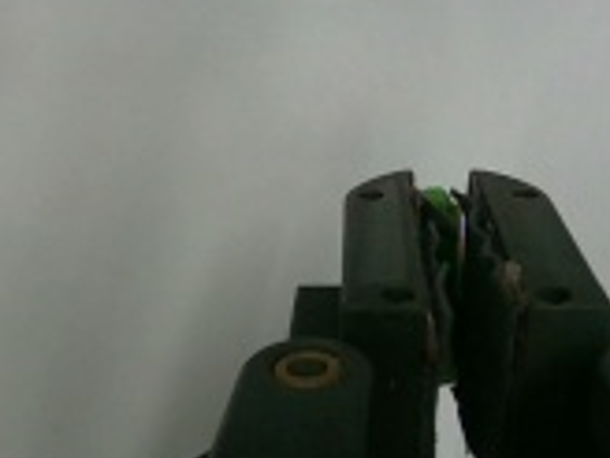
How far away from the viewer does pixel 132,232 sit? 165mm.
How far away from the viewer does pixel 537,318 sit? 77mm.
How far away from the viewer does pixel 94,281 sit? 164mm.
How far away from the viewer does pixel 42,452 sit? 159mm.
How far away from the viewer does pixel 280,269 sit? 163mm.
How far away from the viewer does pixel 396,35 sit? 170mm.
